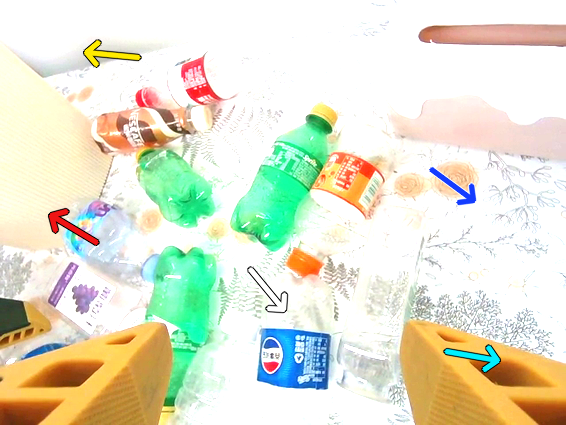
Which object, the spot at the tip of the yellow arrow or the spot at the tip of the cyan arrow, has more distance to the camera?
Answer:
The spot at the tip of the yellow arrow.
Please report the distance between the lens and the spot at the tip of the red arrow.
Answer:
Approx. 445 mm.
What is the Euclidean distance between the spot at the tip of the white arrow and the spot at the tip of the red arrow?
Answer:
Approx. 349 mm.
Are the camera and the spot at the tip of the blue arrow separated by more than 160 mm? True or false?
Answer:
True.
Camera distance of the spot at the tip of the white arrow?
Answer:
Approx. 281 mm.
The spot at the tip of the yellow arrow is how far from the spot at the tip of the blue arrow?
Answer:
Approx. 779 mm.
